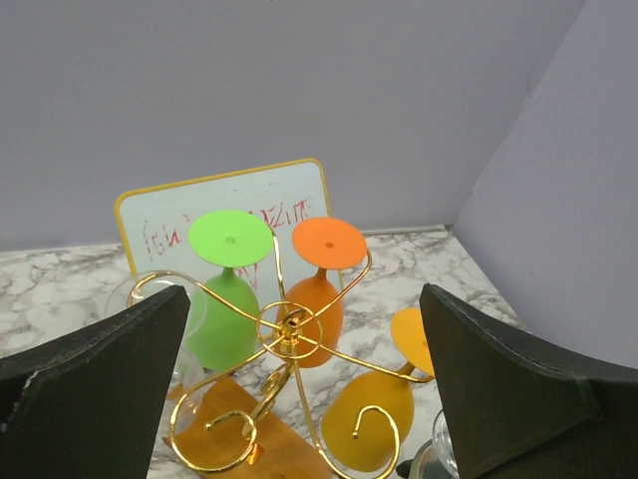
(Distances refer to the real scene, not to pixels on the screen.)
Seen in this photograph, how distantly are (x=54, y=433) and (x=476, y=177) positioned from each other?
1.051m

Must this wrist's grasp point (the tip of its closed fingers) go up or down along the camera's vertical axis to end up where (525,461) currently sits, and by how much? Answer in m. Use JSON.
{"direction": "down", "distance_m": 0.024}

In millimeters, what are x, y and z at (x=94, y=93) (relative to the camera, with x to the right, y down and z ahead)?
(-333, -220, 564)

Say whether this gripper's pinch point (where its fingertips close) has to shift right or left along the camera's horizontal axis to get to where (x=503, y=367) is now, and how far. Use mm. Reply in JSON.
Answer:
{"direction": "right", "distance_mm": 46}

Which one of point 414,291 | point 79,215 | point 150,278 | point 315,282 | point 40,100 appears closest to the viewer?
point 150,278

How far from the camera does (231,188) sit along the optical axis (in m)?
0.606

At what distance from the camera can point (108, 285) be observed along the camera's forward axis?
68.7 centimetres

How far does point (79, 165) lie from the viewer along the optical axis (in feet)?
2.072

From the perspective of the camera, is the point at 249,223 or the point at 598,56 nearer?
the point at 249,223

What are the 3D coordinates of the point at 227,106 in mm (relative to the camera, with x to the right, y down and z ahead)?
(-158, -230, 648)

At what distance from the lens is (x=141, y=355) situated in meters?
0.110

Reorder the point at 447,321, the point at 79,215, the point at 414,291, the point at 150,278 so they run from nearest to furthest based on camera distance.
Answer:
the point at 447,321 → the point at 150,278 → the point at 79,215 → the point at 414,291

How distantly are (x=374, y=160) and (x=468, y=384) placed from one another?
773 mm

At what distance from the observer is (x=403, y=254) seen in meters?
0.950

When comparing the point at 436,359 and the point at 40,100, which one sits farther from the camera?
the point at 40,100

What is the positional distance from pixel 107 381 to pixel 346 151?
74.8cm

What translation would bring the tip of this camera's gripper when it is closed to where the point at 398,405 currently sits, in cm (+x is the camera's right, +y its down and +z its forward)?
(7.9, 13.4, 22.0)

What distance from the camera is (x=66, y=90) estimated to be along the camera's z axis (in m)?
0.551

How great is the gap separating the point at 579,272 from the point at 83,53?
945 millimetres

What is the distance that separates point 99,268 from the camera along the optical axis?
2.322 ft

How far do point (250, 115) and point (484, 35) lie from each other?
459 mm

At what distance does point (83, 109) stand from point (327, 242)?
454mm

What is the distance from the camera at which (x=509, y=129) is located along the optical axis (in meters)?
0.913

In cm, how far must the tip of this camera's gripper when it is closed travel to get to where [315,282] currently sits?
26.8

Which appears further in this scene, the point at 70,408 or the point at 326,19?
the point at 326,19

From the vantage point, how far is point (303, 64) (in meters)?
0.641

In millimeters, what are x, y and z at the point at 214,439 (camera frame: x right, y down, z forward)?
(-146, 265, 528)
